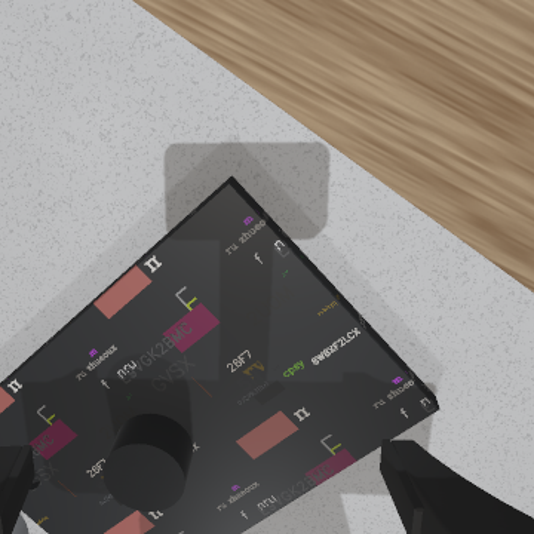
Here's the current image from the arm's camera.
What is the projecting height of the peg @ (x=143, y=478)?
approx. 0.8 inches
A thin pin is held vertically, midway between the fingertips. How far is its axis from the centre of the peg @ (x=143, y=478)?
approx. 3.3 inches
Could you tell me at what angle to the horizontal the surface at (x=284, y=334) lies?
approx. 0°
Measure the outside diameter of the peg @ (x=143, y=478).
approx. 1.4 inches
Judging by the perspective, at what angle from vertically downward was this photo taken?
approx. 22°
